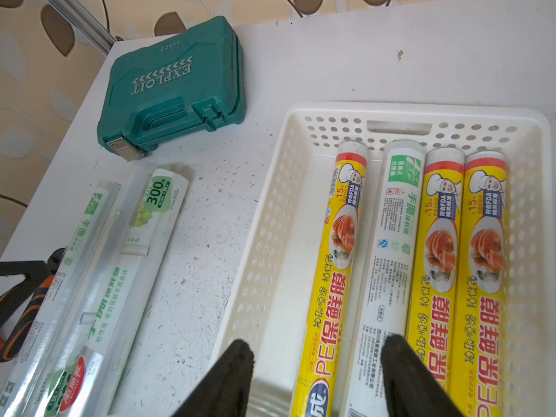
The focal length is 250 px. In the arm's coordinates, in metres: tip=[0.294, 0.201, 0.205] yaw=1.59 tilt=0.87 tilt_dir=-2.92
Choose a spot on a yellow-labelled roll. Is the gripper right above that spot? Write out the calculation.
Yellow-labelled roll: at (335, 265)
Spot straight below the gripper: (350, 335)
Error right in the image ≈ -0.011 m
Error up in the image ≈ 0.065 m
Image right, in the arm's axes = (cos(yaw), sin(yaw)) = (cos(1.59), sin(1.59)) = (-0.019, 1.000)
Image up, in the arm's axes = (-sin(yaw), cos(yaw)) = (-1.000, -0.019)
Move = error right * image right + error up * image up = -0.011 * (-0.019, 1.000) + 0.065 * (-1.000, -0.019) = (-0.065, -0.012) m
New position = tip + move = (0.294, 0.201) + (-0.065, -0.012) = (0.229, 0.189) m
Distance to move = sqrt((-0.065)^2 + (-0.012)^2) = 0.066 m
Lined up (within 0.02 m)? 0.066 >= 0.02, so no
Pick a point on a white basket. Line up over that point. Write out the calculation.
White basket: at (411, 108)
Spot straight below the gripper: (350, 335)
Error right in the image ≈ 0.080 m
Error up in the image ≈ 0.205 m
Image right, in the arm's axes = (cos(yaw), sin(yaw)) = (cos(1.59), sin(1.59)) = (-0.019, 1.000)
Image up, in the arm's axes = (-sin(yaw), cos(yaw)) = (-1.000, -0.019)
Move = error right * image right + error up * image up = 0.080 * (-0.019, 1.000) + 0.205 * (-1.000, -0.019) = (-0.207, 0.076) m
New position = tip + move = (0.294, 0.201) + (-0.207, 0.076) = (0.087, 0.277) m
Distance to move = sqrt((-0.207)^2 + 0.076^2) = 0.221 m
Lined up to begin with (within 0.02 m)? 0.221 >= 0.02, so no
